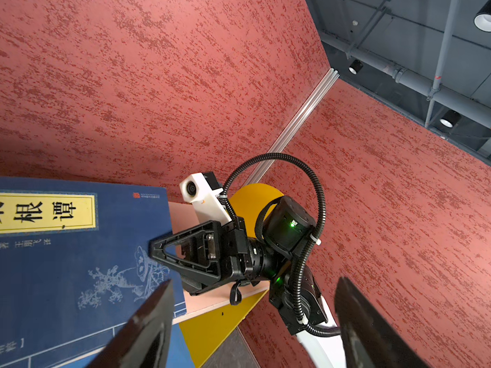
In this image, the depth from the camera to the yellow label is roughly 0.174 m.
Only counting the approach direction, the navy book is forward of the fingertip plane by 0.062 m.
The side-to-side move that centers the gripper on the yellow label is 0.185 m to the left.
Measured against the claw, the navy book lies left.
